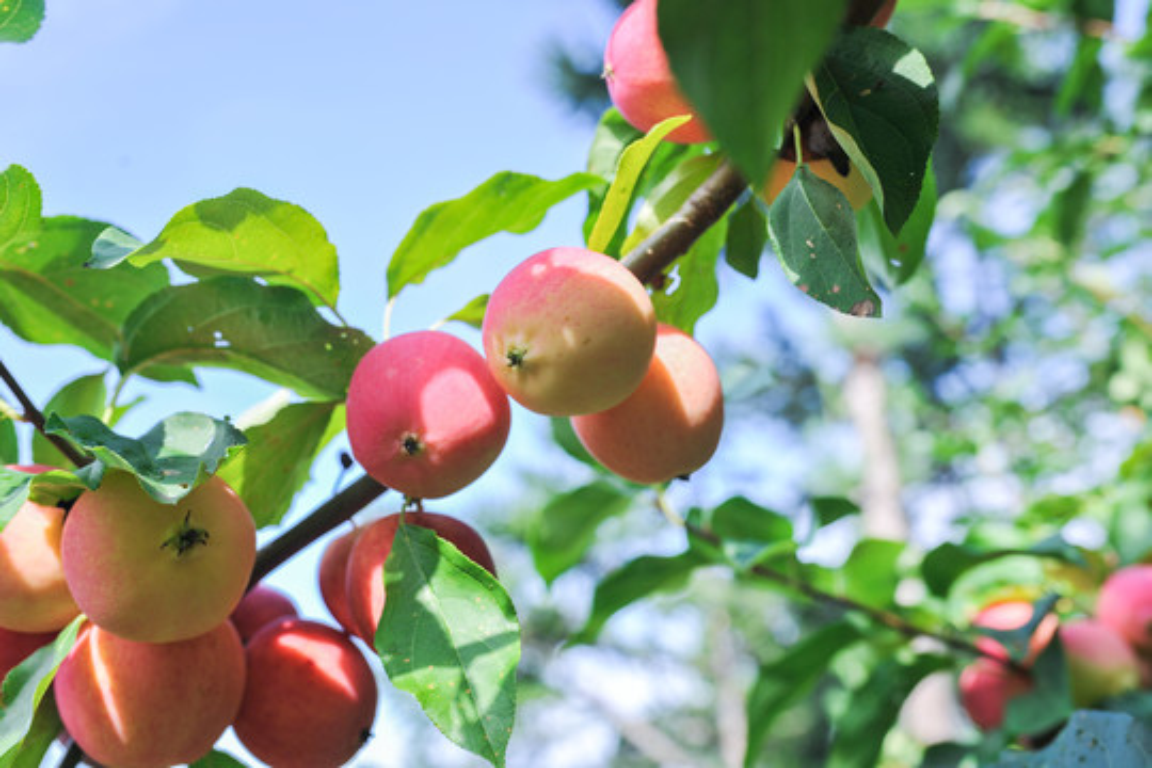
Distance of the green leaf at [244, 336] from the lens, in millimetres?
=> 398 millimetres
Say the depth of the dark brown branch at [314, 525]. Answer in millimetres.
=> 390 millimetres
Is the spot at [178, 436] farther from the camera than the spot at [711, 88]? True or false?
=> true
What distance separates the apple at [158, 557] from the camera, in millimetres?
=> 349 millimetres
In three-dimensional space, how far apart are the dark brown branch at [314, 525] and the green leaf at [244, 336], in millimetres?
=> 54 millimetres
How far into the scene is the spot at [333, 365], counting from the camera, in millimetres?
=> 399 millimetres
What distance separates the spot at [372, 553] from the camera, in millimetres?
=> 380 millimetres
